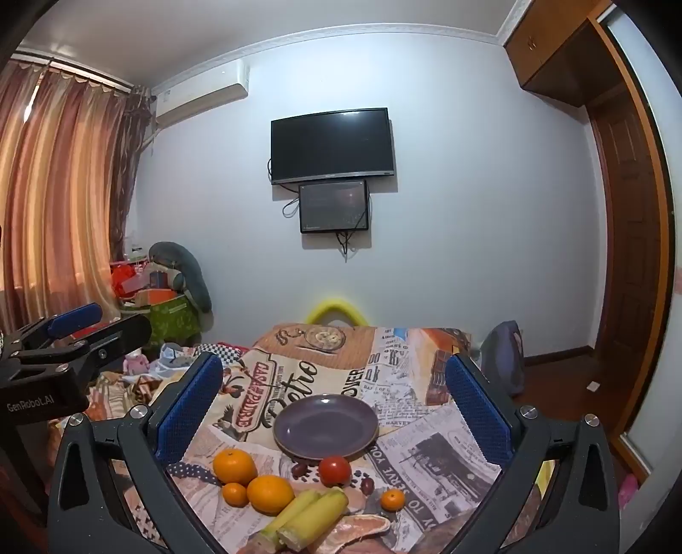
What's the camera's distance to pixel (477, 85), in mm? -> 1203 millimetres
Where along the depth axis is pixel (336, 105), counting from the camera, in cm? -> 139.8 centimetres
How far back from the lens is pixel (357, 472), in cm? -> 33.3 centimetres
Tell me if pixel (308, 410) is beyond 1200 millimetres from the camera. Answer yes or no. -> no
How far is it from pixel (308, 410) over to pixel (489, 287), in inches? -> 55.4 inches
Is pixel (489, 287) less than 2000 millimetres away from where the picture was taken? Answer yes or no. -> yes
